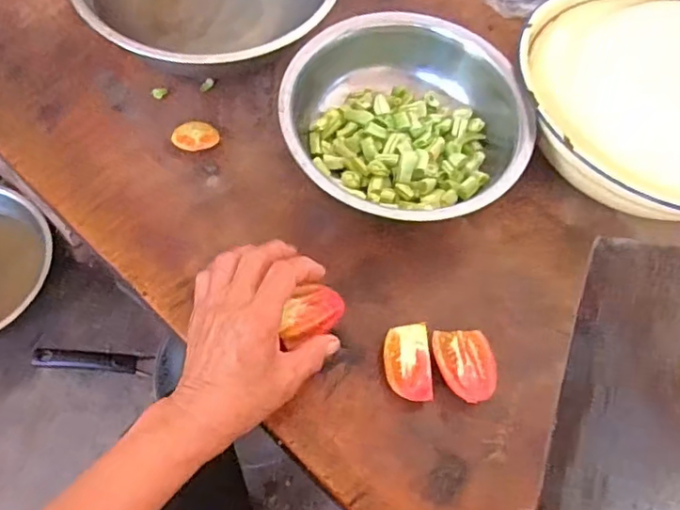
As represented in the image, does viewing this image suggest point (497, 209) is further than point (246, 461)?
No

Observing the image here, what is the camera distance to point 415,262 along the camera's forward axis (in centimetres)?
49.0

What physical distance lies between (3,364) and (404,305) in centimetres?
81.8

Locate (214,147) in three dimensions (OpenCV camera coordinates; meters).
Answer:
(-0.109, -0.094, 0.505)

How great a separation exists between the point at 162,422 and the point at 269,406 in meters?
0.067

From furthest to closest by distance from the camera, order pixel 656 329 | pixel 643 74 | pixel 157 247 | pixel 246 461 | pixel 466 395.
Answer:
pixel 246 461 > pixel 643 74 > pixel 157 247 > pixel 466 395 > pixel 656 329

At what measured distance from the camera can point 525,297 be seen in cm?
47.9

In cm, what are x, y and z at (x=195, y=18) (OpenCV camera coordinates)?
(-13.6, -22.1, 54.0)

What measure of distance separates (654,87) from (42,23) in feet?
1.814

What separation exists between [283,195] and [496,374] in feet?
0.735

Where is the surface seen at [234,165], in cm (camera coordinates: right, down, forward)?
(-9.2, -7.8, 50.5)

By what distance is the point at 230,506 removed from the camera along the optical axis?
0.597m

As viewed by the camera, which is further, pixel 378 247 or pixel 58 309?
pixel 58 309

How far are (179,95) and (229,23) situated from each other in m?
0.087

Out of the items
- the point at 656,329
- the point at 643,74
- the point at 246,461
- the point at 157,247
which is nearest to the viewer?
the point at 656,329

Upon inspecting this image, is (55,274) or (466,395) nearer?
(466,395)

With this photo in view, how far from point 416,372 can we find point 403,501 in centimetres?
8.8

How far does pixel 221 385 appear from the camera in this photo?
0.358 metres

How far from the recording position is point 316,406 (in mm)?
421

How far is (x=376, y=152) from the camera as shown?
49.7 centimetres

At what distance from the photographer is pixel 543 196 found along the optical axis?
0.530 m

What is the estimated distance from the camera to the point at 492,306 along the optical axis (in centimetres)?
47.7

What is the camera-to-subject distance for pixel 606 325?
0.331 metres
